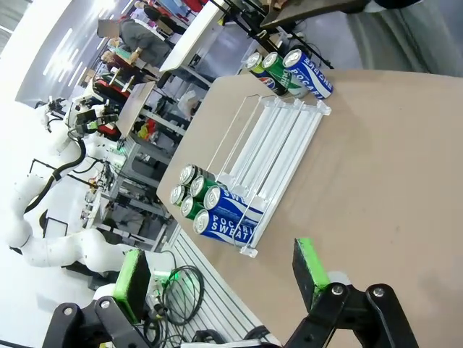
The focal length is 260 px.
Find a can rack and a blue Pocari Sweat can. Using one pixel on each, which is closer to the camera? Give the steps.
Can rack: pixel (259, 177), depth: about 64.8 cm
Blue Pocari Sweat can: pixel (211, 225), depth: about 51.3 cm
Depths: 51.3 < 64.8
Closer: blue Pocari Sweat can
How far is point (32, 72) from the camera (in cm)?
339.4
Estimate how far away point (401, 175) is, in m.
0.384
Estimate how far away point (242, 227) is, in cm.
56.0
